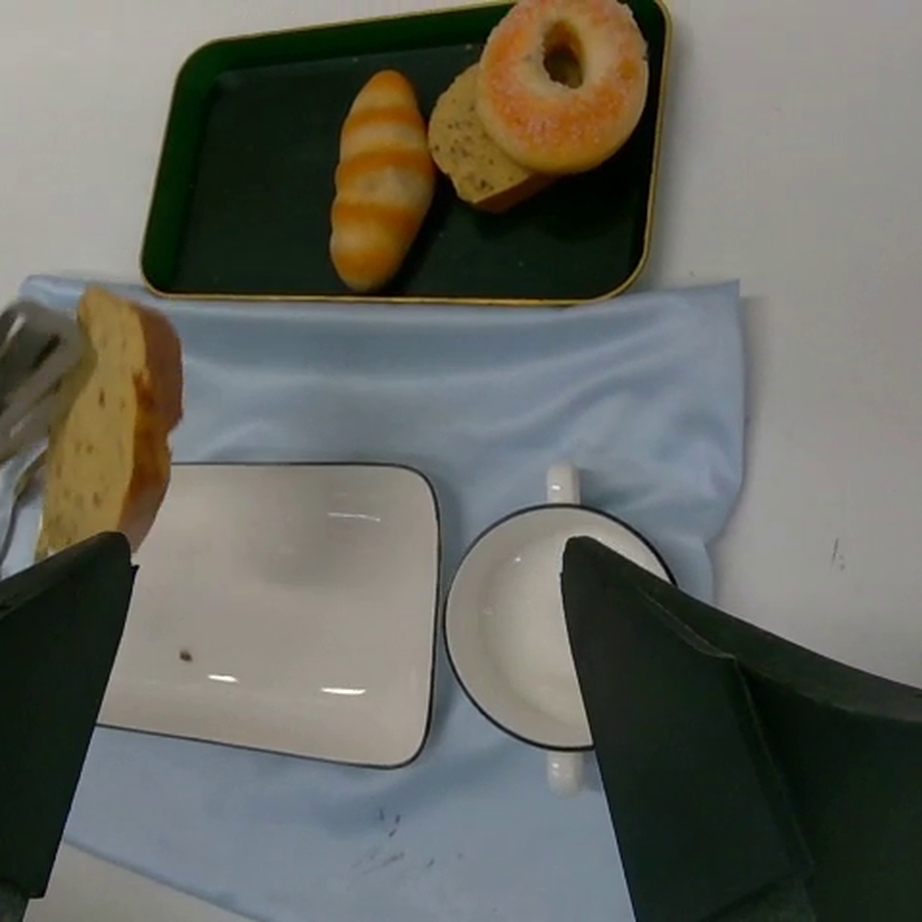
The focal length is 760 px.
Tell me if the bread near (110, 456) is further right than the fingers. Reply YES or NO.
NO
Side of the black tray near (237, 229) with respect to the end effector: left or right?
Left
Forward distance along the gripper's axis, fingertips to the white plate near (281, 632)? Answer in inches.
About 4.4 in
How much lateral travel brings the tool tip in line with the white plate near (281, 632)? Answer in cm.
4.5 cm to the left
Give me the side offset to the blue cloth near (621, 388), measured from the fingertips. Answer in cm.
12.8 cm to the right
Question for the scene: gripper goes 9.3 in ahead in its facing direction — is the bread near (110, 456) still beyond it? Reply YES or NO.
NO
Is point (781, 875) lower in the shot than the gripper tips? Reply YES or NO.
YES
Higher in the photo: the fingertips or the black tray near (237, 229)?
The black tray near (237, 229)
